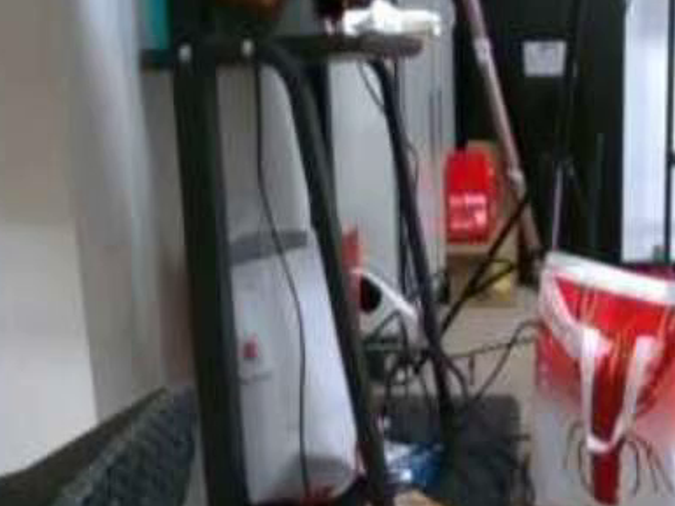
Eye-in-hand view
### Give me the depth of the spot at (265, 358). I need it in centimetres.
114.6 centimetres

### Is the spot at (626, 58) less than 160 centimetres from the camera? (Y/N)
N

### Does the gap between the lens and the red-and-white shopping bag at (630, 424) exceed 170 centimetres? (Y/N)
N

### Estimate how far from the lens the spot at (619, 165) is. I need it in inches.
107.3 inches

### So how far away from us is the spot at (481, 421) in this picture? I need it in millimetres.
1481 millimetres

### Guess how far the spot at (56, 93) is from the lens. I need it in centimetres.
93.4 centimetres

